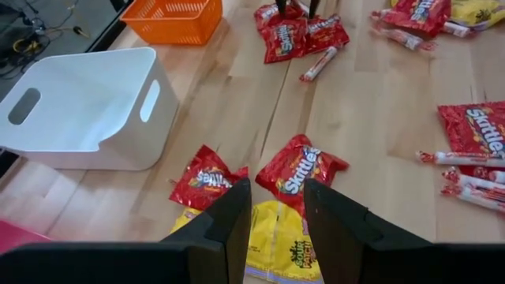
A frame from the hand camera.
(1) How far must the end effector move forward until its tips are level with the white bin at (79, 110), in centimeters? Roughly is fine. Use a full sentence.
Solution: Counting only the direction the gripper points, the white bin is ahead of the jaw tips by 28 centimetres.
(2) Going 4 centimetres along the direction the fingers point: short of the yellow packet still? Answer yes or no.
Solution: Yes
(3) Give me the side offset to the white bin, measured from the fingertips. Give it in centimeters. Roughly is fine. Use a full sentence.
Solution: The left/right gap between the gripper fingers and the white bin measures 28 centimetres left.
